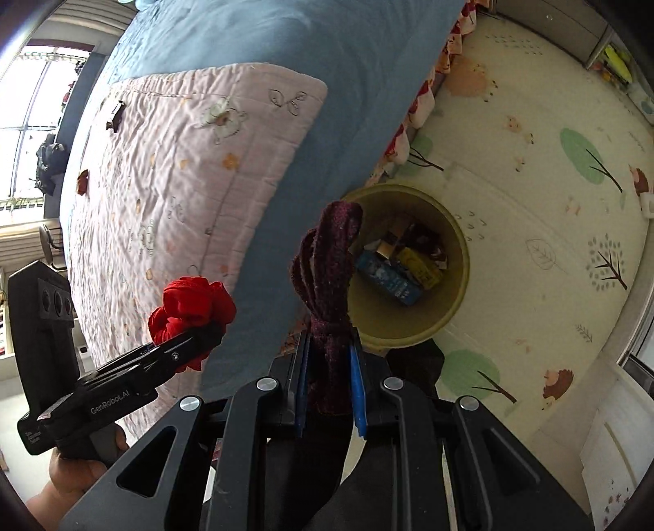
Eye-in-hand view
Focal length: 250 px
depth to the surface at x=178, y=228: 24.3 centimeters
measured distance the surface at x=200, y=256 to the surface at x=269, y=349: 36.2 centimeters
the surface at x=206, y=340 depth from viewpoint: 14.3 centimeters
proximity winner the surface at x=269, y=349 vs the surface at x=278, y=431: the surface at x=278, y=431
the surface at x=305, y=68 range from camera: 18.6 centimeters
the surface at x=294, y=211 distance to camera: 31.7 centimeters
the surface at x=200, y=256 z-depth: 25.1 centimeters
